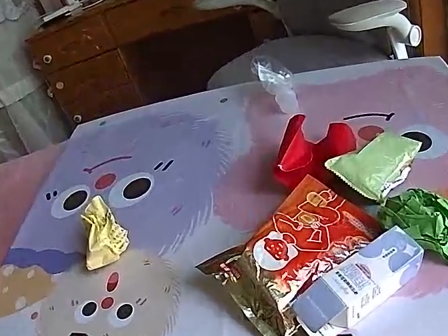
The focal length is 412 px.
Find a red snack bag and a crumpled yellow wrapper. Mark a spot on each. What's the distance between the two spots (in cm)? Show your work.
Red snack bag: at (304, 236), depth ~ 37.4 cm
Crumpled yellow wrapper: at (103, 236), depth ~ 45.3 cm
Difference in the image plane ~ 20.9 cm
Depth difference = 45.3 - 37.4 = 7.9 cm
Straight-line distance = sqrt(difference in the image plane**2 + depth difference**2) = sqrt(20.9**2 + 7.9**2) = 22.3 cm
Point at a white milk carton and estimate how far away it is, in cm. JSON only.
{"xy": [365, 286], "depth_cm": 30.6}
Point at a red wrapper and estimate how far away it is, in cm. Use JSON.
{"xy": [308, 146], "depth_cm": 47.8}
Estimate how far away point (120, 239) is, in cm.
46.7
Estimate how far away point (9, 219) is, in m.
0.900
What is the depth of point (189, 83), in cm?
161.6
